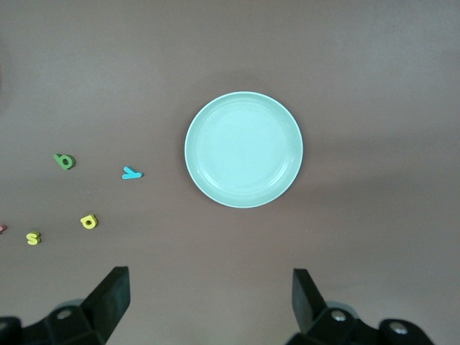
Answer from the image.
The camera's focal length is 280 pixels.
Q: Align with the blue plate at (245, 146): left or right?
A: right
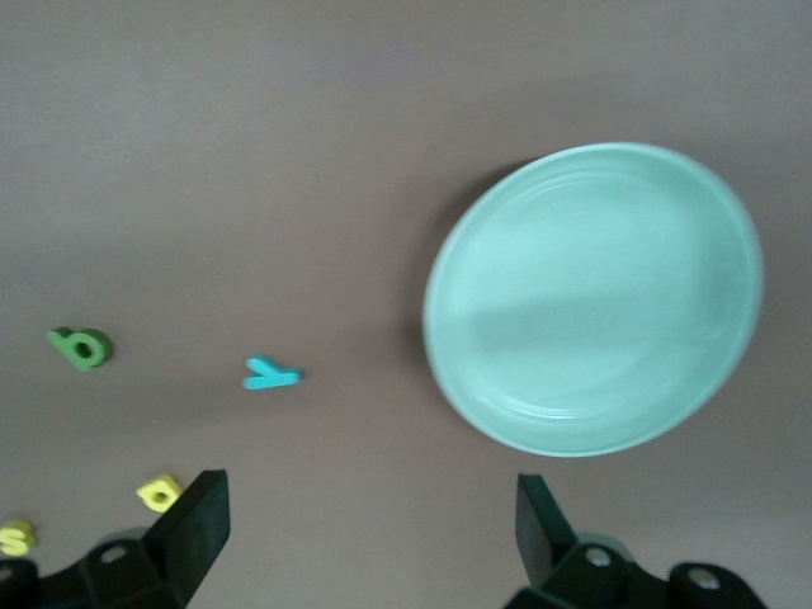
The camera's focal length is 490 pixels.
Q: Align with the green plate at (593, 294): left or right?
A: right
